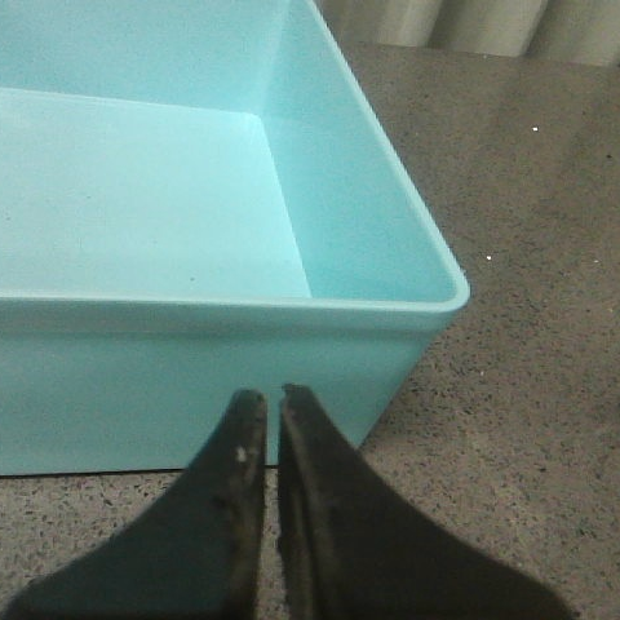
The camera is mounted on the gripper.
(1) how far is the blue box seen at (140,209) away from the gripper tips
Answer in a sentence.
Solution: The straight-line distance between the gripper tips and the blue box seen at (140,209) is 26 cm.
